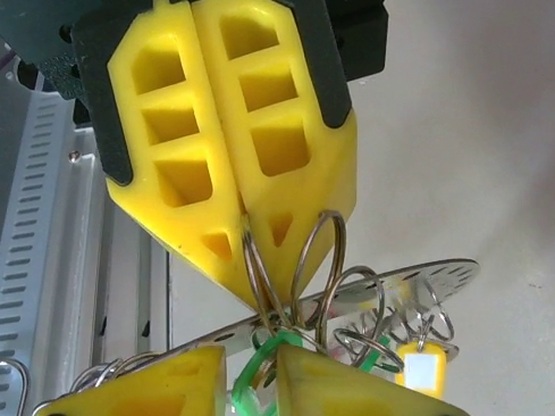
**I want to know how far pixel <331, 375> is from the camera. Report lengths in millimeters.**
78

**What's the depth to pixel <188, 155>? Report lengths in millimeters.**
85

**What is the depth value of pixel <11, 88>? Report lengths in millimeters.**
405

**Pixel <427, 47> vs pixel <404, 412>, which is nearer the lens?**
pixel <404, 412>

